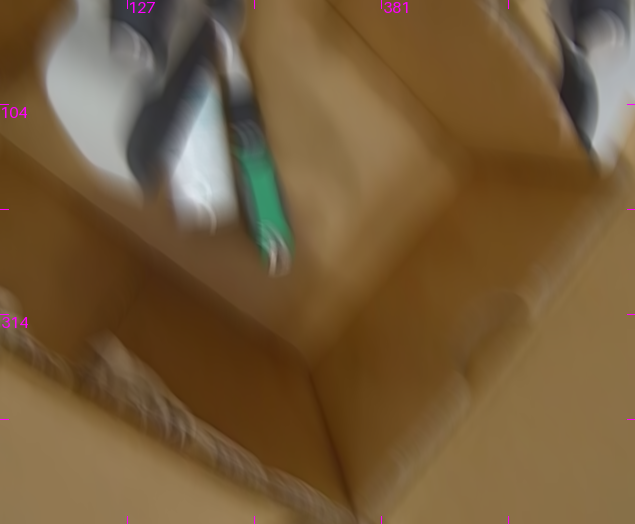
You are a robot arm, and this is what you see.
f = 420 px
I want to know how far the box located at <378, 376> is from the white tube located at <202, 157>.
6.9 in
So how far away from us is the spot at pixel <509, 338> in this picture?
8.3 in
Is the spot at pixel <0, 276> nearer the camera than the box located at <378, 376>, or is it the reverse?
the spot at pixel <0, 276>
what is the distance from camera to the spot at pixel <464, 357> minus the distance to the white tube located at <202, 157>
-1.5 in
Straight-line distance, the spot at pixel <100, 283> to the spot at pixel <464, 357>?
7.7 in
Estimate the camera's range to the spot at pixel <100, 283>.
9.0 in
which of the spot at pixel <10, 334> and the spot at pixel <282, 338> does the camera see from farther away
the spot at pixel <282, 338>
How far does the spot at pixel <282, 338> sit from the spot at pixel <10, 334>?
8.2 in
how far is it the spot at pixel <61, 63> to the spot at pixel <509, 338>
8.3 in
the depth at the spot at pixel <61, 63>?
2.9 in
